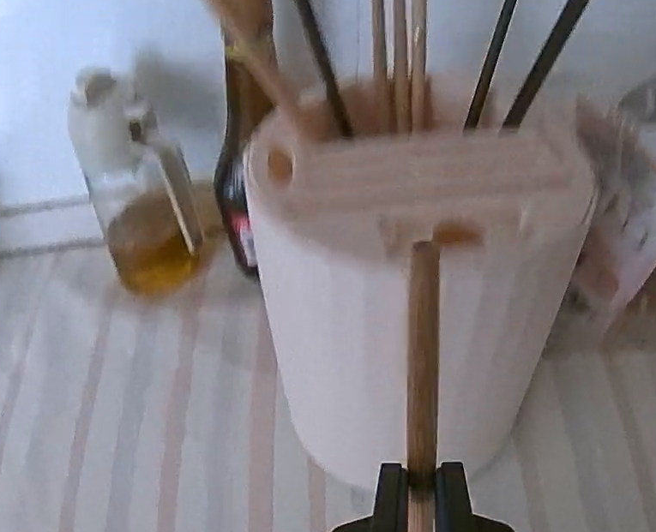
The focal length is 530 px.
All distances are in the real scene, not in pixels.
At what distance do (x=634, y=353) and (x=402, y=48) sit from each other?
0.277 m

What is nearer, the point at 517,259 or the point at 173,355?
the point at 517,259

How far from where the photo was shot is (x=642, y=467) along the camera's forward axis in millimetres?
278

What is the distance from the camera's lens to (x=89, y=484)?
30.0cm

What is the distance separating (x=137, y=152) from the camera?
0.315 meters

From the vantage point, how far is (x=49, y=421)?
0.333m

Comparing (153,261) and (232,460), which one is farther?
(153,261)

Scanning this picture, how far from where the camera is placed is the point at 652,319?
33.2 cm

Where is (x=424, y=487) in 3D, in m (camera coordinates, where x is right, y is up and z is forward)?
(0.022, -0.051, 0.112)

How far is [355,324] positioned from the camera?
177mm

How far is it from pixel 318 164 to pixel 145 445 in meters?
0.231

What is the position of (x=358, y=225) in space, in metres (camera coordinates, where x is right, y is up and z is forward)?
(0.010, 0.013, 0.167)

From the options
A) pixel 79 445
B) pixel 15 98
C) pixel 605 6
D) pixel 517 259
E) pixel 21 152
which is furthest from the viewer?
pixel 21 152

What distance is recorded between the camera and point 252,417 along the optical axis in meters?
0.328

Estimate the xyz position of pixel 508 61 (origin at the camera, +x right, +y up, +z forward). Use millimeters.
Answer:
(119, 146, 330)

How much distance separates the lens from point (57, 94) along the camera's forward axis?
1.174 ft

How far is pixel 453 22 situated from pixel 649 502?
1.113 ft

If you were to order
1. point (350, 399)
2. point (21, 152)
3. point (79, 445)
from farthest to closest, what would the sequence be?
1. point (21, 152)
2. point (79, 445)
3. point (350, 399)

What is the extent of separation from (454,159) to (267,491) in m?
0.220

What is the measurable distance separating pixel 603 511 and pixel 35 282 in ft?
1.596

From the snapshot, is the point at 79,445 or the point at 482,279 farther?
the point at 79,445

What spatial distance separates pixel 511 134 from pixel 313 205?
0.089 m

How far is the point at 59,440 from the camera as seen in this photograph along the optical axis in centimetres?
32.3
